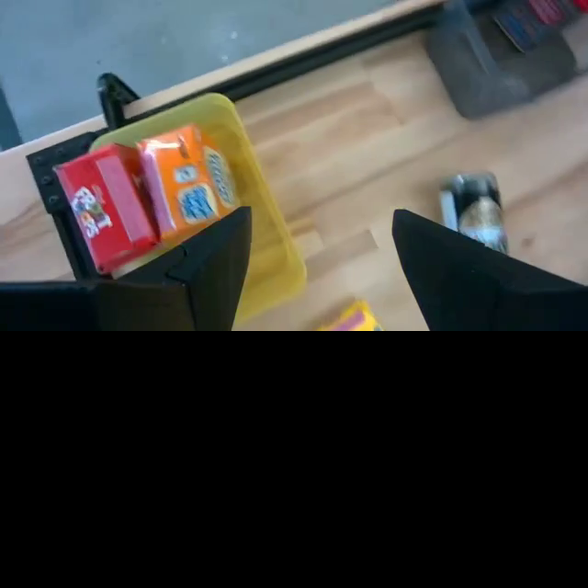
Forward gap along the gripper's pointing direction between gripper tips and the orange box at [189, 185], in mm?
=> 72
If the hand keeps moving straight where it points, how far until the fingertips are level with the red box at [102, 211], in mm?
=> 64
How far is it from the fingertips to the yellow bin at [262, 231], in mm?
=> 209
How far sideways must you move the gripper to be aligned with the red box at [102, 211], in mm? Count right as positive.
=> -129
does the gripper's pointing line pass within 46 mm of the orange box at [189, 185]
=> nope
